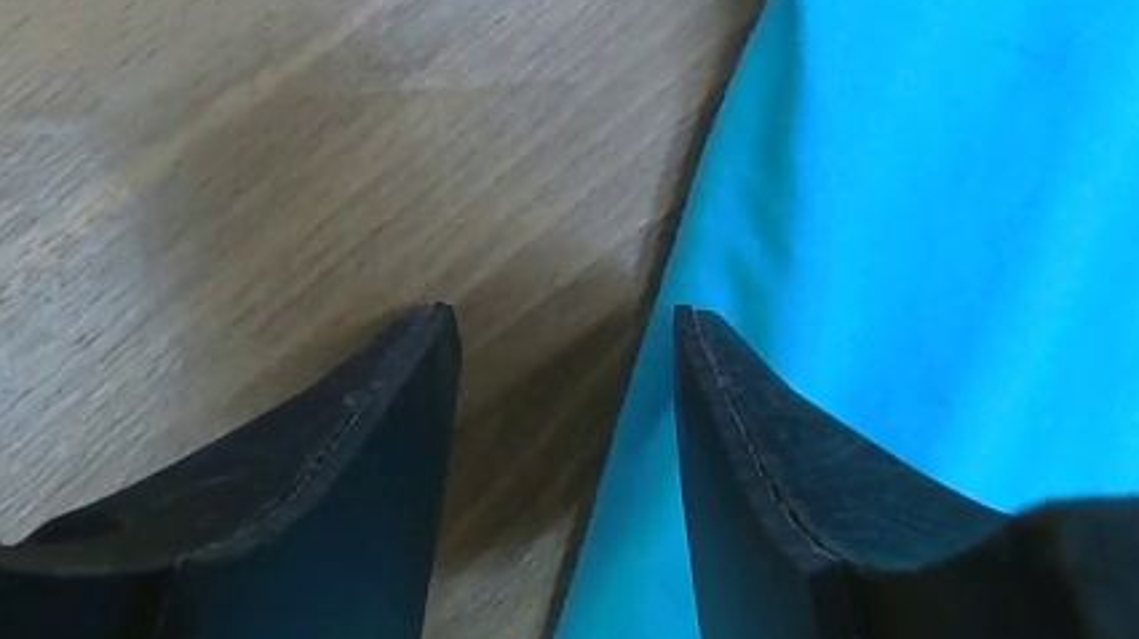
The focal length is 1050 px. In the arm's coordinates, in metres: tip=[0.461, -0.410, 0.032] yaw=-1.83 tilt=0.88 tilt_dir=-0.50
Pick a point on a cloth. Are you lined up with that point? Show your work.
Cloth: at (1073, 185)
Where the gripper would land, going straight down: (551, 319)
Error right in the picture ≈ 0.085 m
Error up in the picture ≈ 0.019 m
Picture right, in the arm's axes = (cos(yaw), sin(yaw)) = (cos(-1.83), sin(-1.83)) = (-0.256, -0.967)
Picture up, in the arm's axes = (-sin(yaw), cos(yaw)) = (0.967, -0.256)
Move = error right × picture right + error up × picture up = 0.085 × (-0.256, -0.967) + 0.019 × (0.967, -0.256) = (-0.003, -0.087) m
Target = tip + move = (0.461, -0.410) + (-0.003, -0.087) = (0.458, -0.497) m
Length of the move = √((-0.003)² + (-0.087)²) = 0.087 m
Lined up (within 0.02 m)? 0.087 ≥ 0.02, so no
